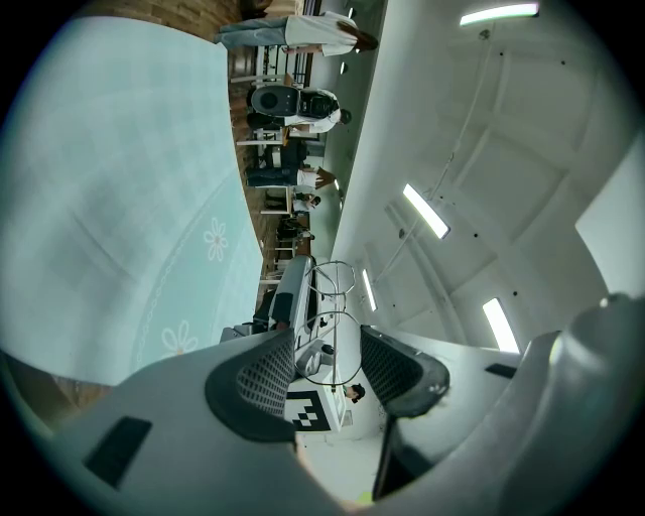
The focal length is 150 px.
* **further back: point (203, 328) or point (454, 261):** point (454, 261)
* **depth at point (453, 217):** 2.22 meters
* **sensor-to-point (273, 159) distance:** 2.29 meters
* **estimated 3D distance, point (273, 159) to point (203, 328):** 2.73 meters
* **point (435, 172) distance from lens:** 2.46 meters
